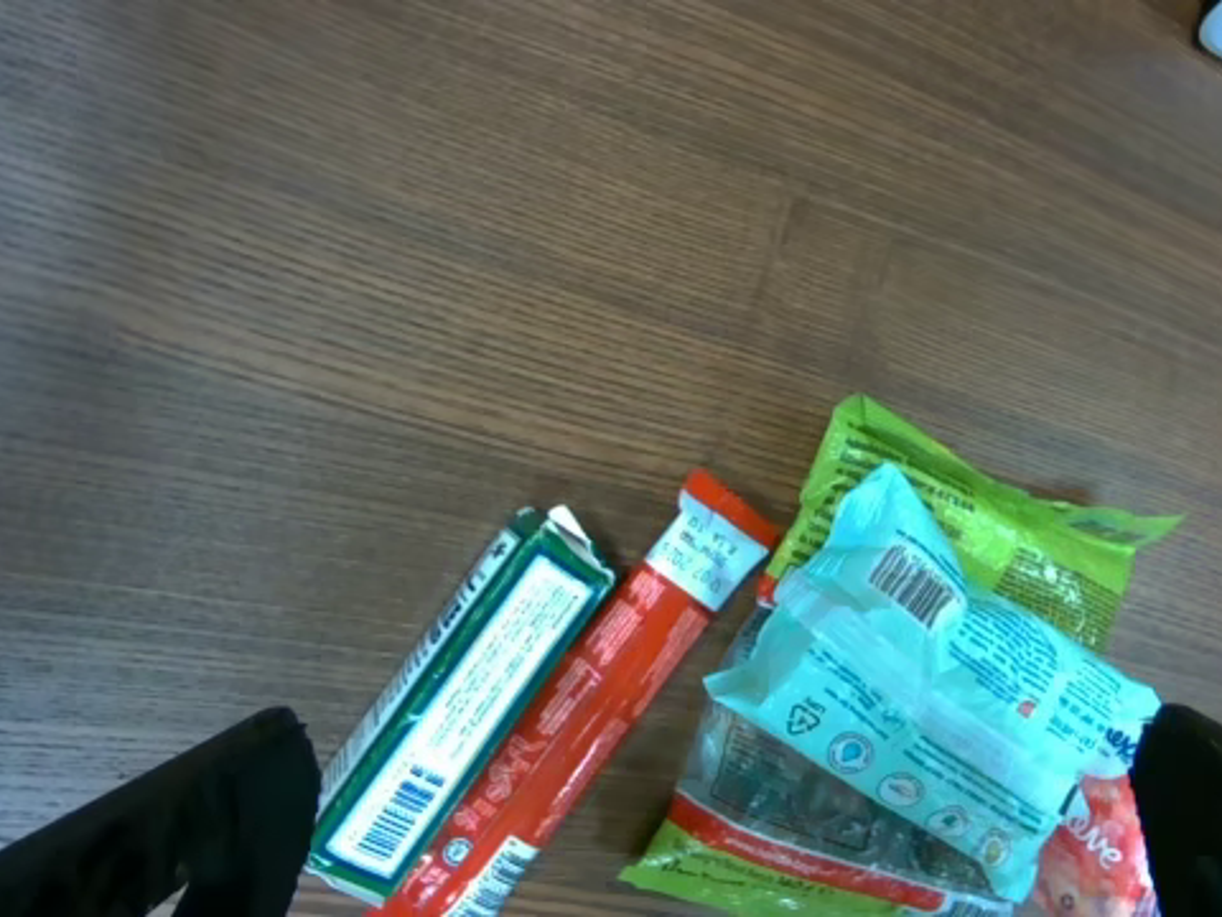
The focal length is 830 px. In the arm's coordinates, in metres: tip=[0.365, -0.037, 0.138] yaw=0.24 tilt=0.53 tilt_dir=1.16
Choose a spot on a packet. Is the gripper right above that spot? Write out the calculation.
Packet: at (714, 546)
Spot straight below the gripper: (567, 574)
Gap right in the picture ≈ 0.045 m
Gap up in the picture ≈ 0.003 m
Picture right, in the arm's axes = (cos(yaw), sin(yaw)) = (cos(0.24), sin(0.24)) = (0.971, 0.238)
Picture up, in the arm's axes = (-sin(yaw), cos(yaw)) = (-0.238, 0.971)
Move = gap right × picture right + gap up × picture up = 0.045 × (0.971, 0.238) + 0.003 × (-0.238, 0.971) = (0.043, 0.014) m
New position = tip + move = (0.365, -0.037) + (0.043, 0.014) = (0.408, -0.023) m
Length of the move = √(0.043² + 0.014²) = 0.045 m
Lined up (within 0.02 m)? 0.045 ≥ 0.02, so no
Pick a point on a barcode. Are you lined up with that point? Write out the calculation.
Barcode: at (912, 584)
Spot straight below the gripper: (567, 574)
Gap right in the picture ≈ 0.091 m
Gap up in the picture ≈ -0.005 m
Picture right, in the arm's axes = (cos(yaw), sin(yaw)) = (cos(0.24), sin(0.24)) = (0.971, 0.238)
Picture up, in the arm's axes = (-sin(yaw), cos(yaw)) = (-0.238, 0.971)
Move = gap right × picture right + gap up × picture up = 0.091 × (0.971, 0.238) + (-0.005) × (-0.238, 0.971) = (0.090, 0.017) m
New position = tip + move = (0.365, -0.037) + (0.090, 0.017) = (0.455, -0.020) m
Length of the move = √(0.090² + 0.017²) = 0.092 m
Lined up (within 0.02 m)? 0.092 ≥ 0.02, so no
